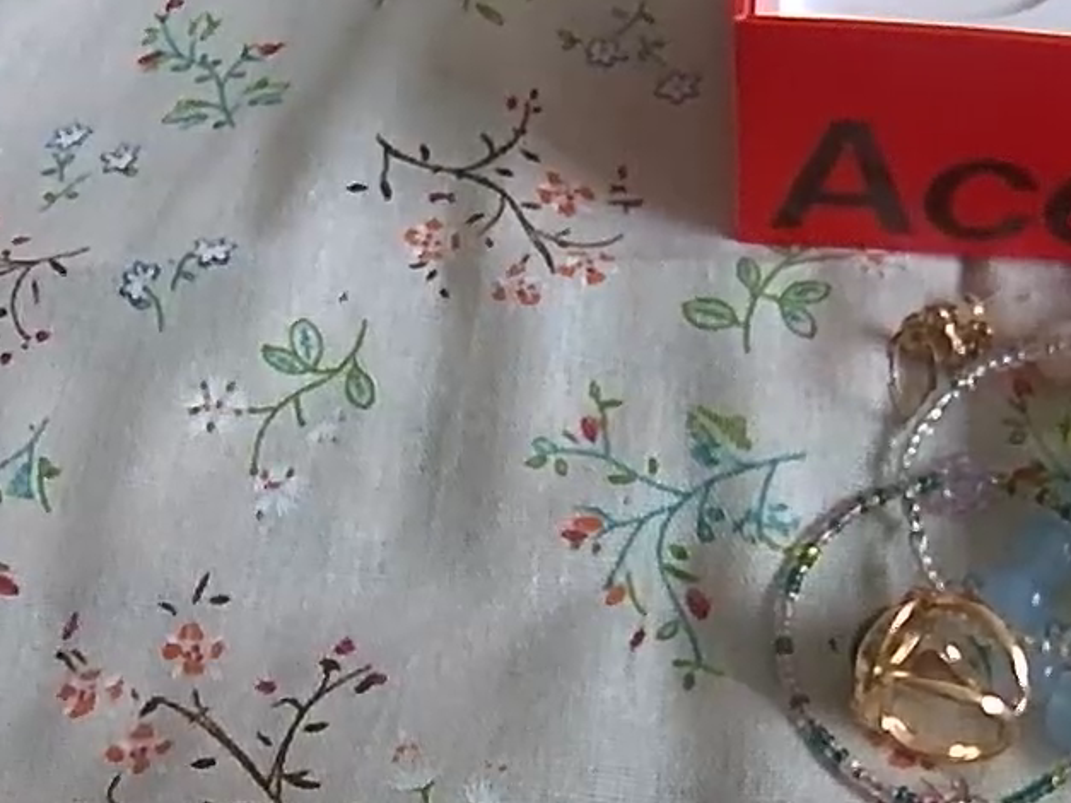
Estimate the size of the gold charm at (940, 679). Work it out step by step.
Physical size ~ 2.7 cm
Edge pixels: (933, 764), (949, 591)
Apparent size = sqrt((949 - 933)**2 + (764 - 591)**2) = 174 px
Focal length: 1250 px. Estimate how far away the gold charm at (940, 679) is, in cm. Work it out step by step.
Distance = focal length * physical size / apparent size = 1250 * 2.7 / 174 = 19.4 cm
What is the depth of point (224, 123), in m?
0.25
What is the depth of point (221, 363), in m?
0.22
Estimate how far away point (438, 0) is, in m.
0.27
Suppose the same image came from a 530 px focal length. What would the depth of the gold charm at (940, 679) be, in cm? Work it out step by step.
Distance = focal length * physical size / apparent size = 530 * 2.7 / 174 = 8.2 cm
